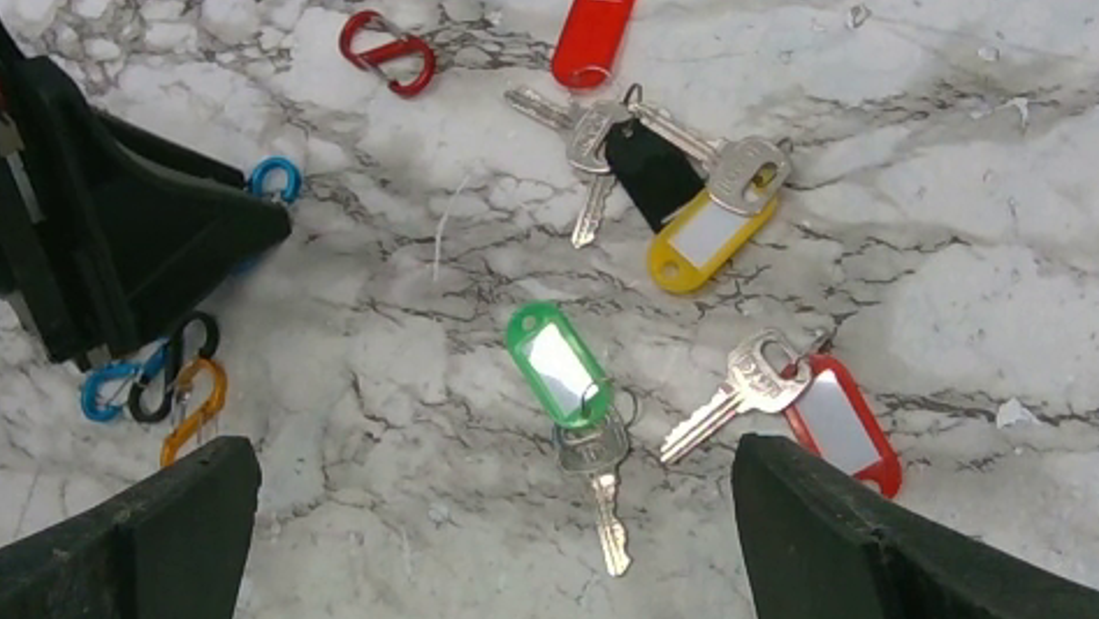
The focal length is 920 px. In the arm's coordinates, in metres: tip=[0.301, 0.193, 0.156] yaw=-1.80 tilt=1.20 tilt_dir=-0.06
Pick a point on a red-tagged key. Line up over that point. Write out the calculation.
Red-tagged key: at (833, 418)
Going straight down, the gripper lands at: (692, 521)
Offset right in the picture ≈ 0.044 m
Offset up in the picture ≈ 0.028 m
Picture right, in the arm's axes = (cos(yaw), sin(yaw)) = (cos(-1.80), sin(-1.80)) = (-0.227, -0.974)
Picture up, in the arm's axes = (-sin(yaw), cos(yaw)) = (0.974, -0.227)
Move = offset right * picture right + offset up * picture up = 0.044 * (-0.227, -0.974) + 0.028 * (0.974, -0.227) = (0.017, -0.049) m
Target = tip + move = (0.301, 0.193) + (0.017, -0.049) = (0.318, 0.144) m
Length of the move = sqrt(0.017^2 + (-0.049)^2) = 0.052 m
Lined up already (within 0.02 m)? 0.052 >= 0.02, so no
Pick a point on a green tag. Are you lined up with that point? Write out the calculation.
Green tag: at (573, 388)
Going straight down, the gripper lands at: (692, 521)
Offset right in the picture ≈ -0.035 m
Offset up in the picture ≈ 0.044 m
Picture right, in the arm's axes = (cos(yaw), sin(yaw)) = (cos(-1.80), sin(-1.80)) = (-0.227, -0.974)
Picture up, in the arm's axes = (-sin(yaw), cos(yaw)) = (0.974, -0.227)
Move = offset right * picture right + offset up * picture up = -0.035 * (-0.227, -0.974) + 0.044 * (0.974, -0.227) = (0.051, 0.024) m
Target = tip + move = (0.301, 0.193) + (0.051, 0.024) = (0.352, 0.217) m
Length of the move = sqrt(0.051^2 + 0.024^2) = 0.056 m
Lined up (within 0.02 m)? 0.056 >= 0.02, so no
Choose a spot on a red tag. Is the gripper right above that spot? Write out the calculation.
Red tag: at (601, 12)
Going straight down, the gripper lands at: (692, 521)
Offset right in the picture ≈ -0.020 m
Offset up in the picture ≈ 0.177 m
Picture right, in the arm's axes = (cos(yaw), sin(yaw)) = (cos(-1.80), sin(-1.80)) = (-0.227, -0.974)
Picture up, in the arm's axes = (-sin(yaw), cos(yaw)) = (0.974, -0.227)
Move = offset right * picture right + offset up * picture up = -0.020 * (-0.227, -0.974) + 0.177 * (0.974, -0.227) = (0.177, -0.021) m
Target = tip + move = (0.301, 0.193) + (0.177, -0.021) = (0.478, 0.172) m
Length of the move = sqrt(0.177^2 + (-0.021)^2) = 0.178 m
Lined up (within 0.02 m)? 0.178 >= 0.02, so no
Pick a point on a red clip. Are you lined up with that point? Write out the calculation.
Red clip: at (404, 45)
Going straight down, the gripper lands at: (692, 521)
Offset right in the picture ≈ -0.099 m
Offset up in the picture ≈ 0.184 m
Picture right, in the arm's axes = (cos(yaw), sin(yaw)) = (cos(-1.80), sin(-1.80)) = (-0.227, -0.974)
Picture up, in the arm's axes = (-sin(yaw), cos(yaw)) = (0.974, -0.227)
Move = offset right * picture right + offset up * picture up = -0.099 * (-0.227, -0.974) + 0.184 * (0.974, -0.227) = (0.202, 0.055) m
Target = tip + move = (0.301, 0.193) + (0.202, 0.055) = (0.503, 0.248) m
Length of the move = sqrt(0.202^2 + 0.055^2) = 0.209 m
Lined up (within 0.02 m)? 0.209 >= 0.02, so no
